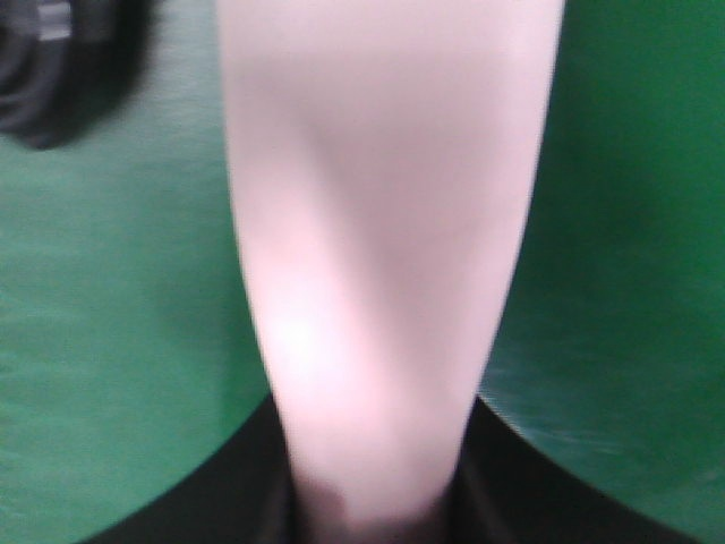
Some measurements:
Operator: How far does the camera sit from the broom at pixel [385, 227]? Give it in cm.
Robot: Estimated at 7.4 centimetres.
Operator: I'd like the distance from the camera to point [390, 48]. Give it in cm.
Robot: Its depth is about 6.7 centimetres.
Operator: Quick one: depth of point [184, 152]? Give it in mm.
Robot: Around 151 millimetres.
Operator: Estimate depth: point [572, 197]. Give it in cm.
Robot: It's about 16.2 centimetres away.
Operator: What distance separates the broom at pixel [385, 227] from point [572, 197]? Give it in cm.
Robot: It's about 10.5 centimetres.
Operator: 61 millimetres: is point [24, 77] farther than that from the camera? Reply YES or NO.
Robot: YES
